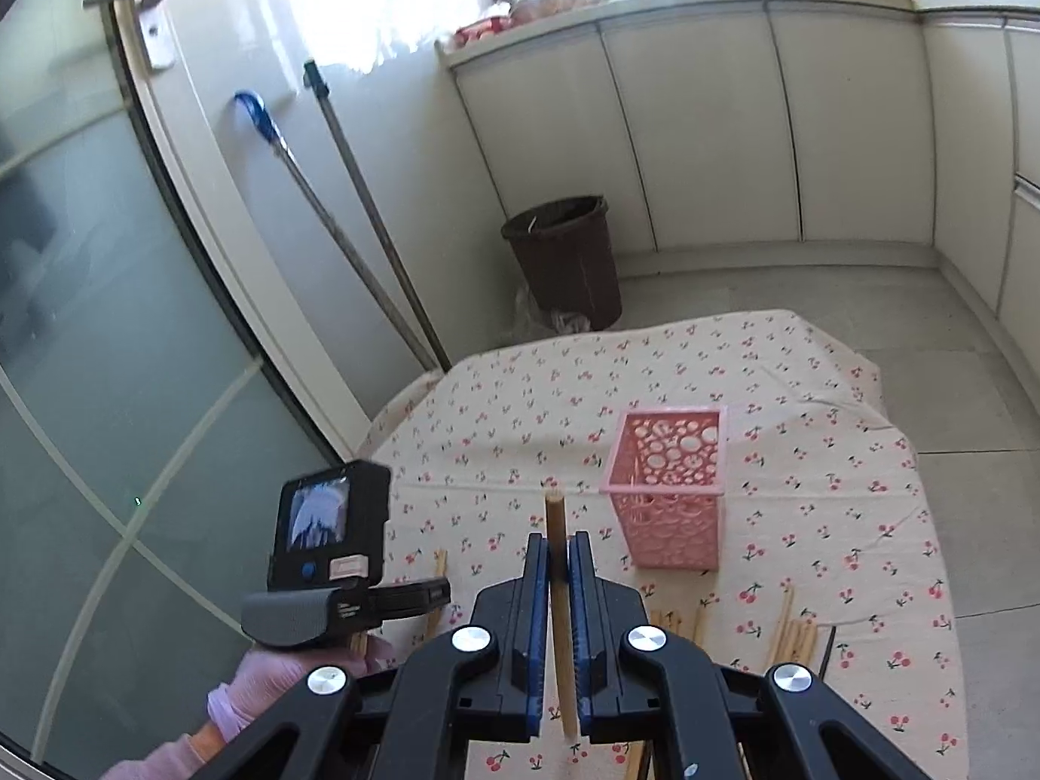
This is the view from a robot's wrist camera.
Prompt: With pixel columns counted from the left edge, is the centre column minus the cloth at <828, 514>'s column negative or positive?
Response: Negative.

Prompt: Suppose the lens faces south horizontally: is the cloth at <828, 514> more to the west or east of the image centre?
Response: West.

